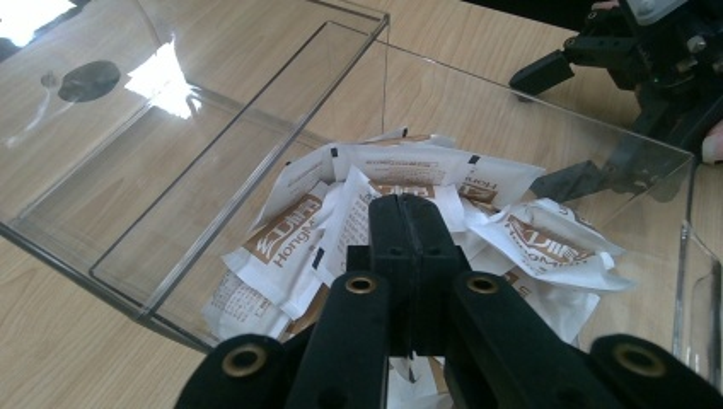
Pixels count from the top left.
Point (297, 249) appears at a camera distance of 17 cm.
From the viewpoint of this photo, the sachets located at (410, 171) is 19 cm away.
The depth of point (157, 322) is 10 cm.
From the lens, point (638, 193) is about 17 cm away.
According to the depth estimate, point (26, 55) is 32 cm from the camera.
